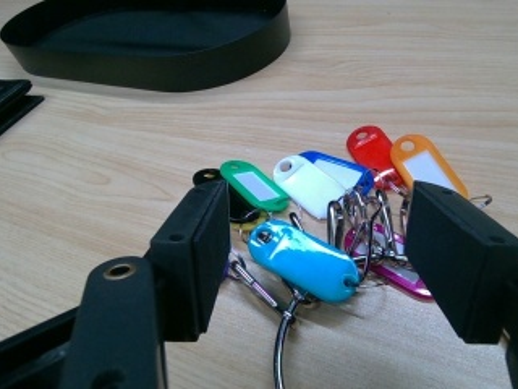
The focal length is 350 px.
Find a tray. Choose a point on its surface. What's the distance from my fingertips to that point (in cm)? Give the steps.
Where the fingertips would meet: at (317, 214), depth ≈ 11.2 cm
Tray: at (167, 46), depth ≈ 33.0 cm
Forward = object depth − fingertip depth = 33.0 − 11.2 = 21.8 cm
Right of the fingertips ≈ -12.3 cm
Down from the fingertips ≈ -14.6 cm
Total distance = √(forward² + right² + down²) = √(21.8² + (-12.3)² + (-14.6)²) = 29.0 cm
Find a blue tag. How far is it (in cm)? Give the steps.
Pixel: (309, 263)
Edges: (251, 233), (355, 288)
Apparent size = √((355 − 251)² + (288 − 233)²) = 118 px
Real size ≈ 4.8 cm
Depth = focal length × real size / apparent size = 350 × 4.8 / 118 = 14.2 cm
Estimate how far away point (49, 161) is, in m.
0.235
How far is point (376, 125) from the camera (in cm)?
21.7
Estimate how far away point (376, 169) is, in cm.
18.4
